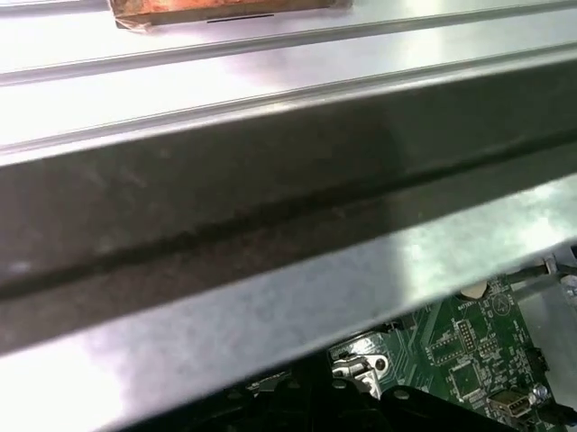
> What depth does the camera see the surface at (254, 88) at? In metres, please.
0.223 m
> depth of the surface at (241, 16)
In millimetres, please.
228 mm
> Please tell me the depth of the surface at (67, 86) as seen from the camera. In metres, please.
0.194 m
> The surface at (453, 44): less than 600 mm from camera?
Yep
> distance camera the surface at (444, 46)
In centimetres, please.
26.4 cm
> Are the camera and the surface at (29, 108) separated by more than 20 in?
Nope
